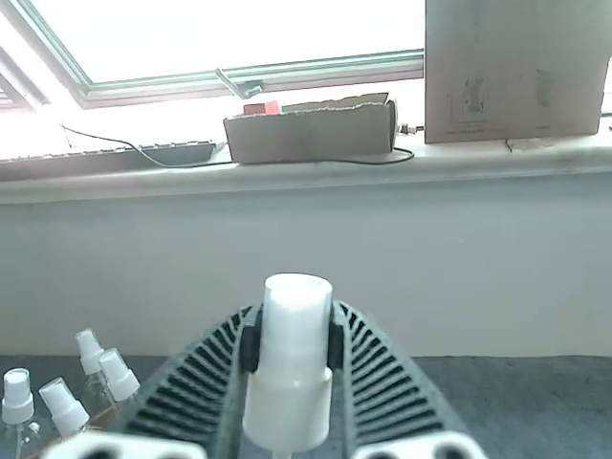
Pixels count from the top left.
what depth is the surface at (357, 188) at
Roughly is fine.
49 cm

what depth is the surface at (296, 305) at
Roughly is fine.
10 cm

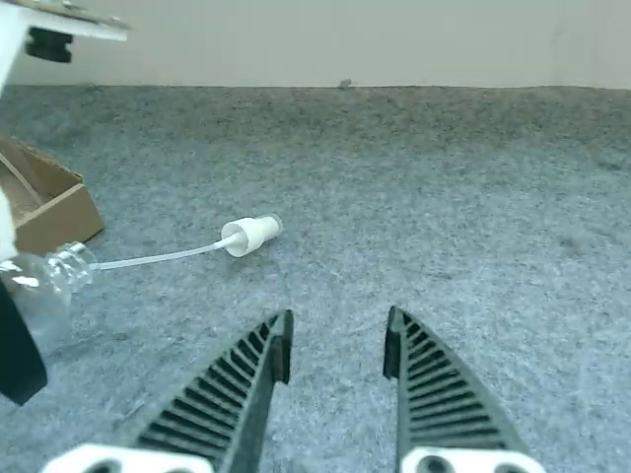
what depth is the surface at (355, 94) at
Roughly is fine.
44 cm

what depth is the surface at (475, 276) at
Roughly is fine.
28 cm

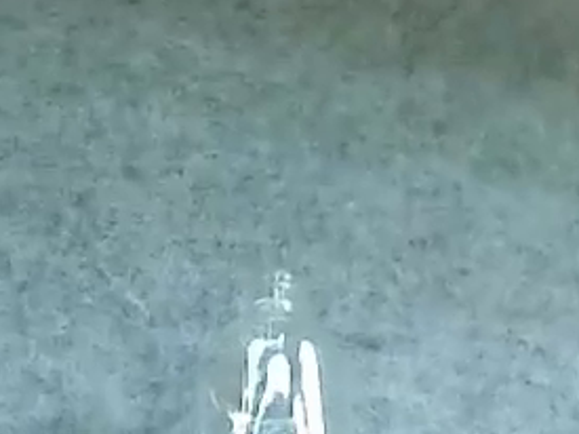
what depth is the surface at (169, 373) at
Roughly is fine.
26 cm

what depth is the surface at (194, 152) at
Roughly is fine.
32 cm

